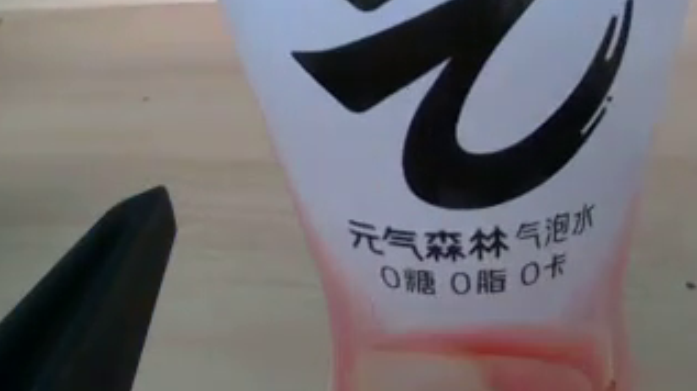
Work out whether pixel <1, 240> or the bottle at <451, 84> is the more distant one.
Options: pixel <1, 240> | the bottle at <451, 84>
pixel <1, 240>

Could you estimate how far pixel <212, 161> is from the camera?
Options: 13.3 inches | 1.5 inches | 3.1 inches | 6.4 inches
13.3 inches

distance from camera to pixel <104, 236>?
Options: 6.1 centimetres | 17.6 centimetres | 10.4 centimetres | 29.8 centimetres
10.4 centimetres

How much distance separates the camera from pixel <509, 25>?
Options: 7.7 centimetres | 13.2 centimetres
7.7 centimetres

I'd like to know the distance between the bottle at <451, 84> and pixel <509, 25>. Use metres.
0.009 metres

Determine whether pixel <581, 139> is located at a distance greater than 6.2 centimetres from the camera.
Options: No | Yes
Yes

